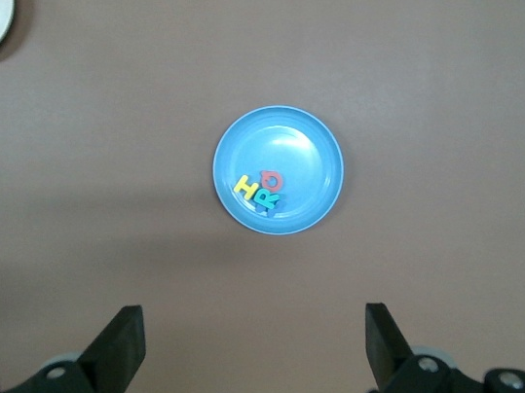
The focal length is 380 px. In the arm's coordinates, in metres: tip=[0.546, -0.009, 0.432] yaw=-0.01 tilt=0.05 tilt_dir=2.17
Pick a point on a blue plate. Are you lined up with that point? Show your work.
Blue plate: at (277, 160)
Spot straight below the gripper: (278, 189)
Gap right in the image ~ -0.001 m
Gap up in the image ~ 0.045 m
Image right, in the arm's axes = (cos(yaw), sin(yaw)) = (cos(-0.01), sin(-0.01)) = (1.000, -0.010)
Image up, in the arm's axes = (-sin(yaw), cos(yaw)) = (0.010, 1.000)
Move = gap right * image right + gap up * image up = -0.001 * (1.000, -0.010) + 0.045 * (0.010, 1.000) = (-0.001, 0.045) m
Target = tip + move = (0.546, -0.009) + (-0.001, 0.045) = (0.545, 0.036) m
Distance to move = sqrt((-0.001)**2 + 0.045**2) = 0.045 m
Lined up (within 0.02 m)? 0.045 >= 0.02, so no
